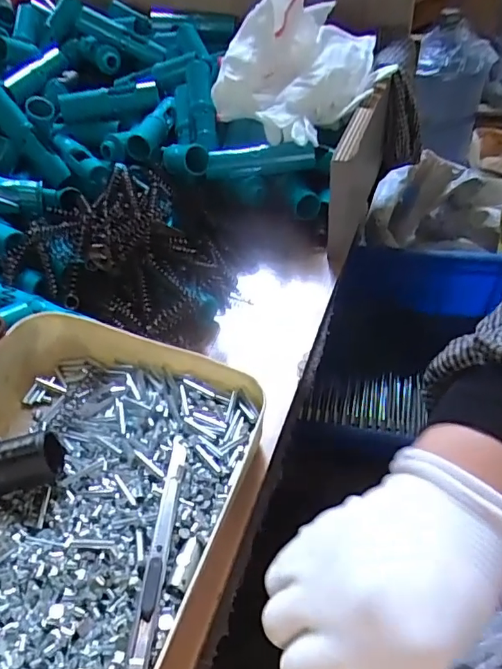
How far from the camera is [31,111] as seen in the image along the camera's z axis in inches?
23.05

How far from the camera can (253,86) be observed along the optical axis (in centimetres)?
55.8

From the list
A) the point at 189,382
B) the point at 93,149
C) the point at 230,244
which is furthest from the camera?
the point at 93,149

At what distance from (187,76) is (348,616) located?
1.970ft

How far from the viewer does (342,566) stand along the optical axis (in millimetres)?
207

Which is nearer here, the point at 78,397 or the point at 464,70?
the point at 78,397

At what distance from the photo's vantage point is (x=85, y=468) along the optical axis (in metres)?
0.336

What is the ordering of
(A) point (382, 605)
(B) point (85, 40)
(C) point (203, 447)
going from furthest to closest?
1. (B) point (85, 40)
2. (C) point (203, 447)
3. (A) point (382, 605)

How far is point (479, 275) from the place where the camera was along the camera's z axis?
70.4 cm

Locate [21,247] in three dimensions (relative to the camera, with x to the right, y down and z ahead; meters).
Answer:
(-0.215, -0.081, 0.474)

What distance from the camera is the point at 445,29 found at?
1.318 meters

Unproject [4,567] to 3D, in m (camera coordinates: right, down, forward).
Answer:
(-0.143, 0.136, 0.281)

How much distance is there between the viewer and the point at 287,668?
8.14 inches

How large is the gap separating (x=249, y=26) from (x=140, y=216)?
0.795 feet

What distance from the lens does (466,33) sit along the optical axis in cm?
134.7

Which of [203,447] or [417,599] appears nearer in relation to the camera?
[417,599]

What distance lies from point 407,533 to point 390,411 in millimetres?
493

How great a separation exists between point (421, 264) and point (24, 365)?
53.0 centimetres

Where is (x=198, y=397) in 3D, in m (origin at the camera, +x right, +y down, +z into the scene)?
(-0.039, 0.047, 0.365)

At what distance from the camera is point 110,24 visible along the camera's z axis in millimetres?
697

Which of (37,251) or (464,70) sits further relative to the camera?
(464,70)

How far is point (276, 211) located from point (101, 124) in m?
0.247

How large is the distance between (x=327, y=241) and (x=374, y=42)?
0.248 m
